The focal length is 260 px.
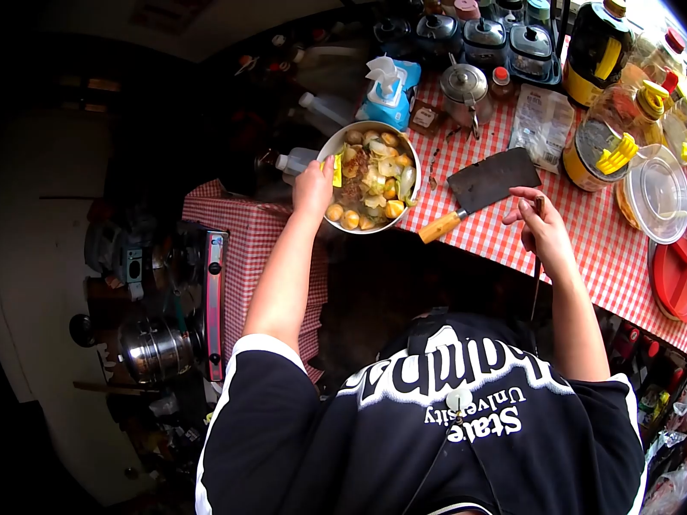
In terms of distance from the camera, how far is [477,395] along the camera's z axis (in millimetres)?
195

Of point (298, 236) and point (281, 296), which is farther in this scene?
point (298, 236)

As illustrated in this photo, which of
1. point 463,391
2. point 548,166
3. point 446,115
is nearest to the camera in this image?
point 463,391

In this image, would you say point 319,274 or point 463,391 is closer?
point 463,391

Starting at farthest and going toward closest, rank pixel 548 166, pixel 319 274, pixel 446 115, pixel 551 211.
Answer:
pixel 319 274 → pixel 446 115 → pixel 548 166 → pixel 551 211

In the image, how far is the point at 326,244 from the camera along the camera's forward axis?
136.8 cm

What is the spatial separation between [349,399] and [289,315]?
6.03 inches

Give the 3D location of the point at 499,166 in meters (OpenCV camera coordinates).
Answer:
(0.287, -0.173, 0.408)

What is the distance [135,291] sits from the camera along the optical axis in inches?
95.19

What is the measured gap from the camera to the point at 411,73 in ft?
1.396

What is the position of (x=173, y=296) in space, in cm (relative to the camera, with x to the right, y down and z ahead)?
(-68.5, 15.2, 89.3)

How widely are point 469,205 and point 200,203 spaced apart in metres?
1.125

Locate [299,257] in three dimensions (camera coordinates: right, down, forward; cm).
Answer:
(-6.4, 0.0, 37.8)

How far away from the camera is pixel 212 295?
0.951 metres

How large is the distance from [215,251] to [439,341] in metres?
0.882

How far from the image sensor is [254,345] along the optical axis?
0.927 feet

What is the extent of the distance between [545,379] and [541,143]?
0.409m

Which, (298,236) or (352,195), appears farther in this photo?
(352,195)

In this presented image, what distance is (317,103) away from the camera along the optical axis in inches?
24.70

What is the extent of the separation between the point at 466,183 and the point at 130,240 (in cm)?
357.7

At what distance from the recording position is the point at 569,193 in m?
0.347

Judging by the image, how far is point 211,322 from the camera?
967mm

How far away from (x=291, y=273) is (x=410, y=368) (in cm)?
20.7
